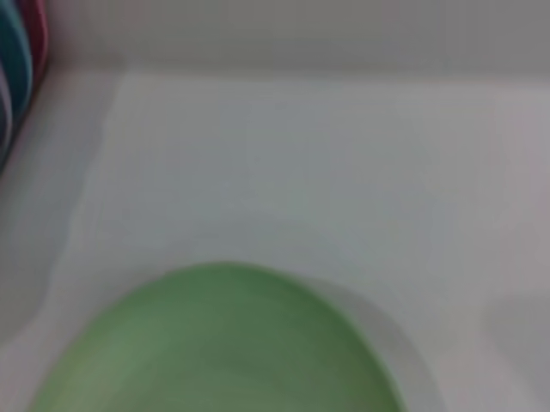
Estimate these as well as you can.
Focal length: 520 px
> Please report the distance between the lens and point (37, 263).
32.1cm
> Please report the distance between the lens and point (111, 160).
35.1cm
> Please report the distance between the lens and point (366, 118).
34.2cm
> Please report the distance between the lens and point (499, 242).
28.6cm
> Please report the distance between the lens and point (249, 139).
34.2cm
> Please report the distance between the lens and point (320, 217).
30.7cm
